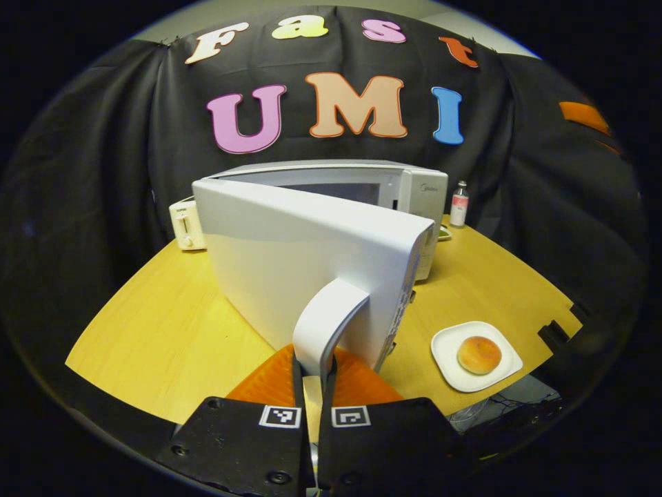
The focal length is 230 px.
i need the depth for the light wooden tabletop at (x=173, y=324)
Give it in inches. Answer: Roughly 11.8in.
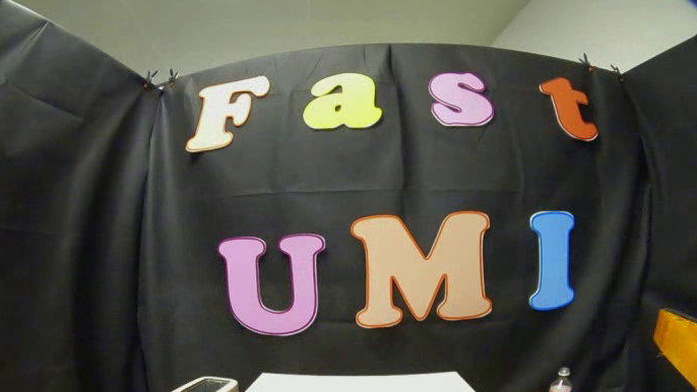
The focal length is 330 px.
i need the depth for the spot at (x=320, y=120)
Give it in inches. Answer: Roughly 35.4in.
